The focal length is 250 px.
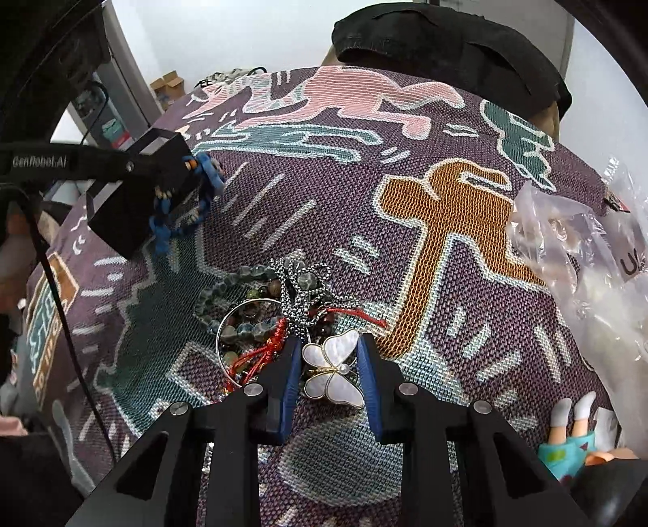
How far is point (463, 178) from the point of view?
173mm

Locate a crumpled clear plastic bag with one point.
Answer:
(587, 284)

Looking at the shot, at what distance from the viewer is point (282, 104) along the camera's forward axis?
0.281m

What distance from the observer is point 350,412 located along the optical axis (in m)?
0.111

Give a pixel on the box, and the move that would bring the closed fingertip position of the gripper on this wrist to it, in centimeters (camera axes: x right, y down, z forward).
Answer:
(129, 211), offset (-17.5, -9.6, 3.2)

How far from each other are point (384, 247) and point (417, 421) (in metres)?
0.110

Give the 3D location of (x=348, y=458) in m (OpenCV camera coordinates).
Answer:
(0.010, 0.088, 0.100)

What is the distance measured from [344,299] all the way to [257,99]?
355 mm

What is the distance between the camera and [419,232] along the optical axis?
15.4 centimetres

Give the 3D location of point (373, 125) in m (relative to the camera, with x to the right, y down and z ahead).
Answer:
(0.049, -0.163, 0.225)

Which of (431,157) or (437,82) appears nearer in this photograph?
(431,157)

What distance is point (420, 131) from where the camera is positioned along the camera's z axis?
213mm

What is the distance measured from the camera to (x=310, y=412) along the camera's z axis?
0.114 m

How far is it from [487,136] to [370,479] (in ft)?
1.027

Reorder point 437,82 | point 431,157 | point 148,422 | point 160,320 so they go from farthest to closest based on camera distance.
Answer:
point 437,82
point 431,157
point 160,320
point 148,422

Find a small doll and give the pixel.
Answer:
(567,446)

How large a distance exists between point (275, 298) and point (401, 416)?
9.5 cm

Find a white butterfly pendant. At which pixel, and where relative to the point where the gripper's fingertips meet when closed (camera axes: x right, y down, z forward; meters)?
(332, 373), offset (0.001, 0.009, -0.015)

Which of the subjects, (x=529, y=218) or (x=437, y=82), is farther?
(x=437, y=82)

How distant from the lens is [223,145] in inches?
9.63

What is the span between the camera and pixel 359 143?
20.8 cm

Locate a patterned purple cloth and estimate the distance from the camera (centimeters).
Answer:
(446, 227), 15.4 centimeters
